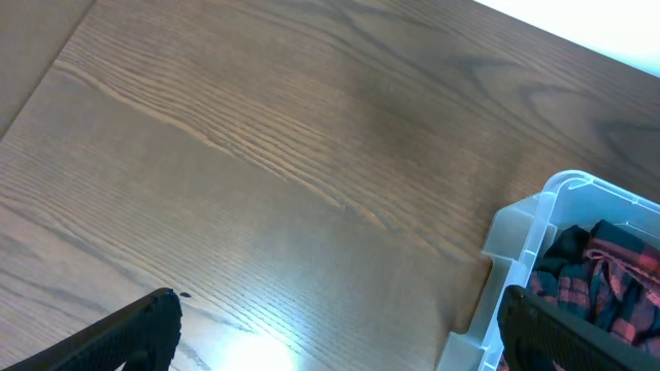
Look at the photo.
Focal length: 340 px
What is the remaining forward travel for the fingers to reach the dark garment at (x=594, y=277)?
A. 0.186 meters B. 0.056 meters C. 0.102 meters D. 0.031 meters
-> A
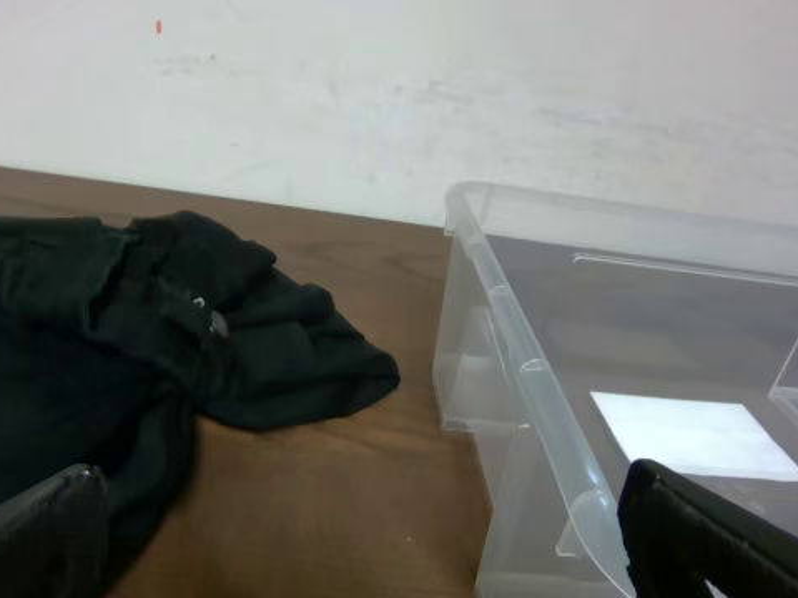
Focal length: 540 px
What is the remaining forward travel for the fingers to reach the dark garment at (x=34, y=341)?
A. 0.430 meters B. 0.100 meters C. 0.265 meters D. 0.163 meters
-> D
